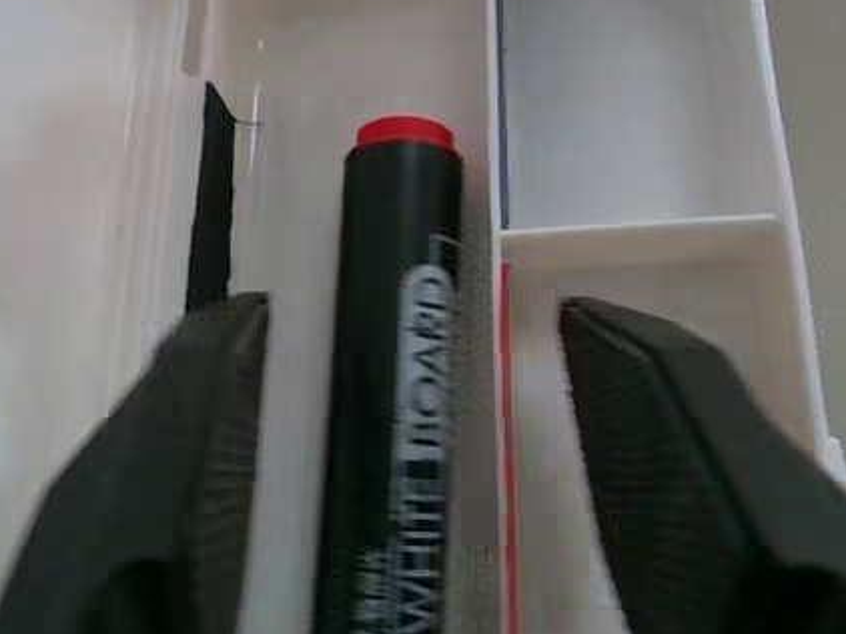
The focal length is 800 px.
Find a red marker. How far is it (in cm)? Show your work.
Location: (397, 380)
Opposite edges: (328, 426), (450, 432)
Apparent size = sqrt((450 - 328)**2 + (432 - 426)**2) = 122 px
Physical size ~ 1.7 cm
Distance = focal length * physical size / apparent size = 800 * 1.7 / 122 = 11.1 cm
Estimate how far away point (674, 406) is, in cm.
7.1
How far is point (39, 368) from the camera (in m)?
0.12
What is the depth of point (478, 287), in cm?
12.3
